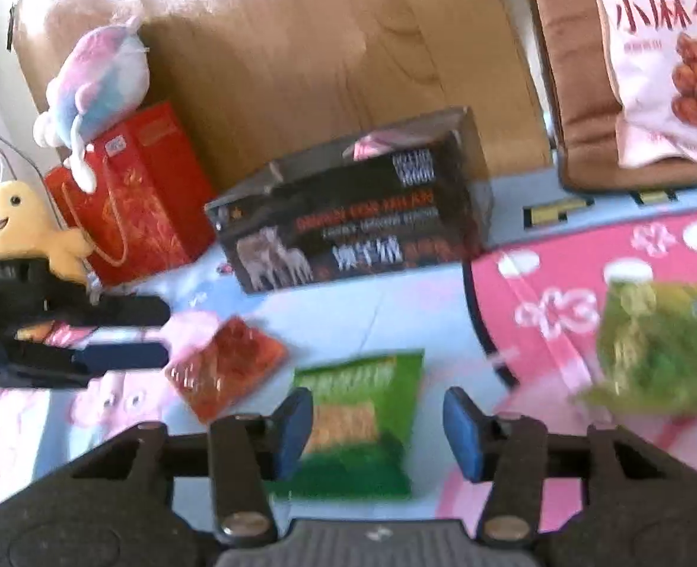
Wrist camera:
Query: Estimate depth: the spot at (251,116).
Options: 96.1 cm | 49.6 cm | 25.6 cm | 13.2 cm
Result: 49.6 cm
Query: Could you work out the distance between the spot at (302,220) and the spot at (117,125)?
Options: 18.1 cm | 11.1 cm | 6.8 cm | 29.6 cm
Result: 29.6 cm
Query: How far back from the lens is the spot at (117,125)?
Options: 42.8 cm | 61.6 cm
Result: 42.8 cm
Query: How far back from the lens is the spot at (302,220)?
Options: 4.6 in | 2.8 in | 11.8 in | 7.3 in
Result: 11.8 in
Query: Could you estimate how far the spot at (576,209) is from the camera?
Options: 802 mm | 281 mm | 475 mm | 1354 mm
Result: 281 mm
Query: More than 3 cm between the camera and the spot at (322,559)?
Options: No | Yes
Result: Yes
